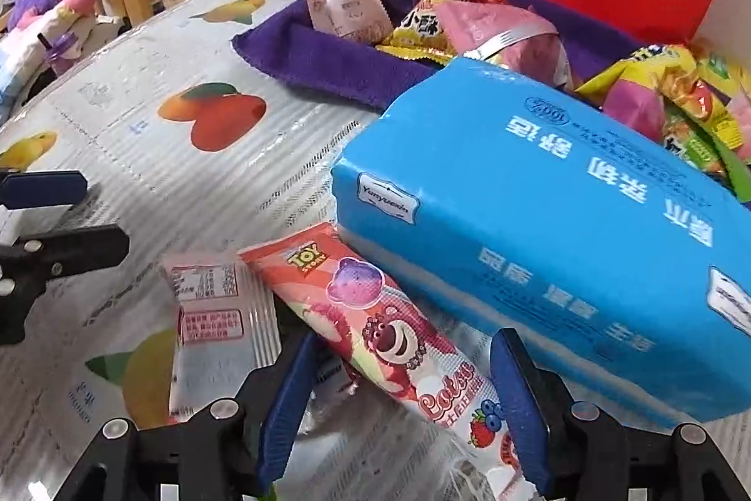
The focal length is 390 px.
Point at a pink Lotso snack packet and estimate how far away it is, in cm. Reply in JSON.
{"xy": [391, 344], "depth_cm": 10.8}
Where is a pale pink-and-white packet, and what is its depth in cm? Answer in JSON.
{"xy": [216, 319], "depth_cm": 10.7}
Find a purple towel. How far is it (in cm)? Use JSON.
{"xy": [297, 50], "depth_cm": 19.4}
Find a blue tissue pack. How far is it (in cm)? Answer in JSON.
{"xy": [553, 237], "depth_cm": 9.4}
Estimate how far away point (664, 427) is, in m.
0.11
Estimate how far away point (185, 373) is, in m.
0.10
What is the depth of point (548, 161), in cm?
10.7
